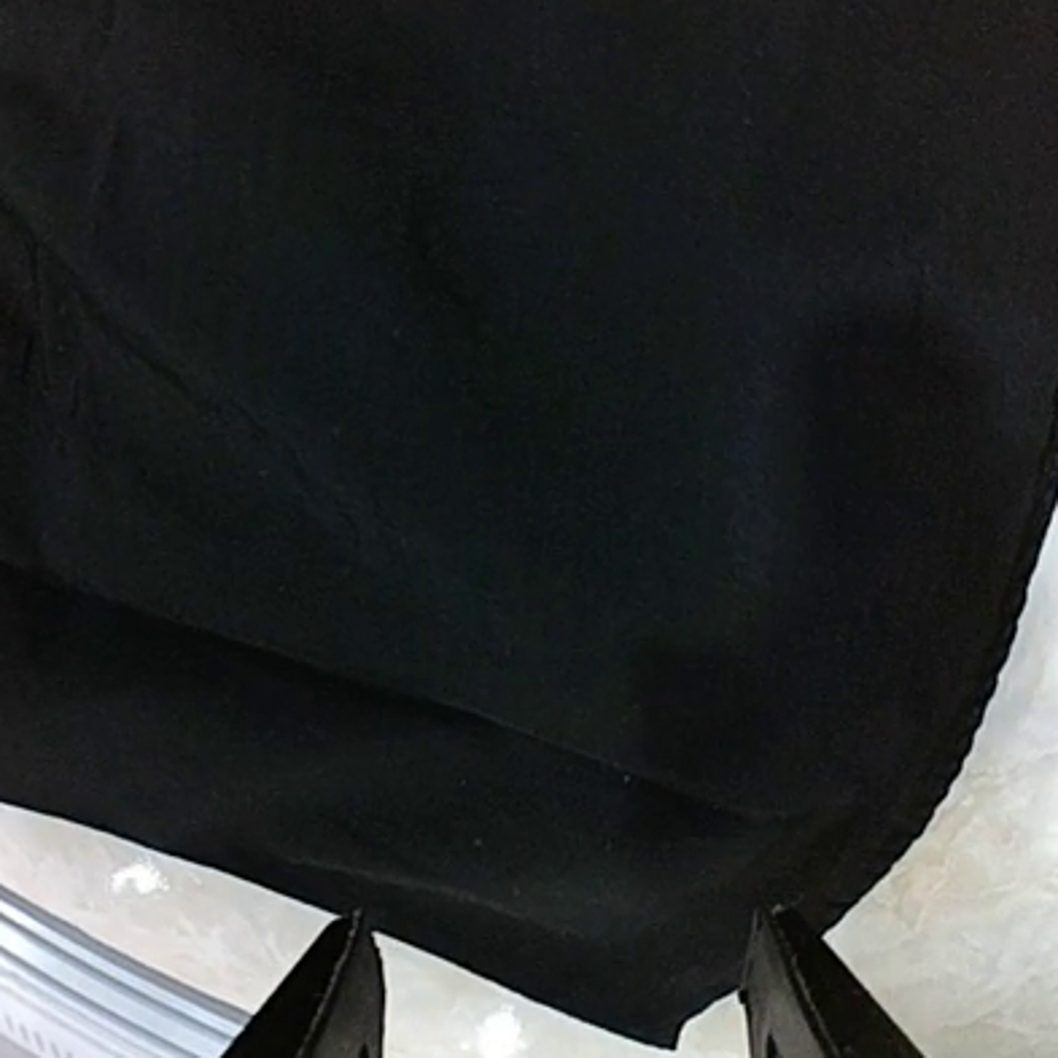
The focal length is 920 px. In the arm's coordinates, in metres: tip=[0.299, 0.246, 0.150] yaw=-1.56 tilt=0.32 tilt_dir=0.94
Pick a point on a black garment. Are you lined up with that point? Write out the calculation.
Black garment: pixel (383, 370)
Spot straight below the gripper: (700, 578)
Error right in the image ~ -0.076 m
Error up in the image ~ 0.050 m
Image right, in the arm's axes = (cos(yaw), sin(yaw)) = (cos(-1.56), sin(-1.56)) = (0.011, -1.000)
Image up, in the arm's axes = (-sin(yaw), cos(yaw)) = (1.000, 0.011)
Move = error right * image right + error up * image up = -0.076 * (0.011, -1.000) + 0.050 * (1.000, 0.011) = (0.049, 0.077) m
Target = tip + move = (0.299, 0.246) + (0.049, 0.077) = (0.348, 0.323) m
Distance to move = sqrt(0.049**2 + 0.077**2) = 0.091 m
Lined up (within 0.02 m)? 0.091 >= 0.02, so no
